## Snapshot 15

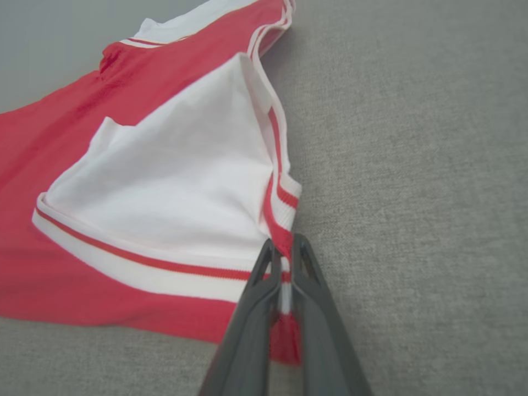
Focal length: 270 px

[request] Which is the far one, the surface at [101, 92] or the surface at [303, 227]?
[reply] the surface at [101, 92]
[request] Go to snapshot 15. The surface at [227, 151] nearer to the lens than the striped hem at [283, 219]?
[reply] no
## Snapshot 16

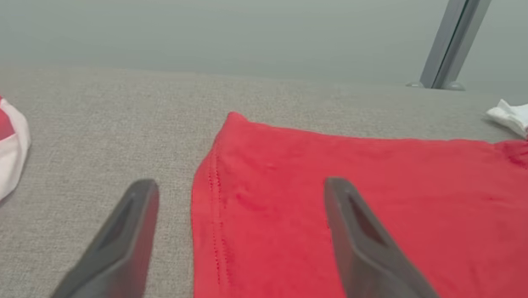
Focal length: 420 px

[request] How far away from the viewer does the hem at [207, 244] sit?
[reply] about 22.7 cm
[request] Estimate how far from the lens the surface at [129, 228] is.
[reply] about 8.9 cm
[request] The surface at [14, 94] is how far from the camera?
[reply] about 34.7 cm
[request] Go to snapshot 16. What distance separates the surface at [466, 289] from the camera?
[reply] about 22.2 cm
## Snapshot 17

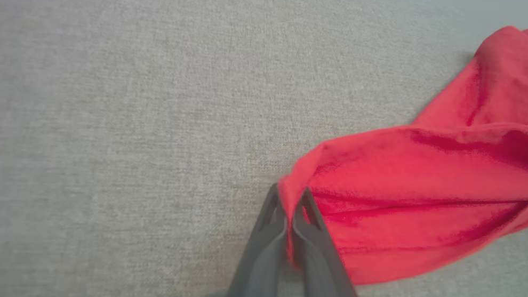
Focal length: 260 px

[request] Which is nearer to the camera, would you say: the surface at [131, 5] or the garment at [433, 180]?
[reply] the garment at [433, 180]
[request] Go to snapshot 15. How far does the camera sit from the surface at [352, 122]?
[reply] about 12.7 cm
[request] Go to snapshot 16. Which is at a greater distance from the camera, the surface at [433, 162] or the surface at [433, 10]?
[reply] the surface at [433, 10]
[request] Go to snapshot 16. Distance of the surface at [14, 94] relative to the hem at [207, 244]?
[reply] about 23.7 cm
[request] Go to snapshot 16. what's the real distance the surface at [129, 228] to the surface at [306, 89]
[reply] about 33.2 cm
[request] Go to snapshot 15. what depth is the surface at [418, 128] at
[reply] about 11.2 cm
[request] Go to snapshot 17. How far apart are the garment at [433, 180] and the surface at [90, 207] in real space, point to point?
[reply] about 14.4 cm
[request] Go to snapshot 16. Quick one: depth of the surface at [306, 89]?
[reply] about 40.4 cm
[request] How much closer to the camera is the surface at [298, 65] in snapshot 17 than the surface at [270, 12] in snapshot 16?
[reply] 48.1 cm
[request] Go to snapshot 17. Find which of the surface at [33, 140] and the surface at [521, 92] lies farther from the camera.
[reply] the surface at [521, 92]
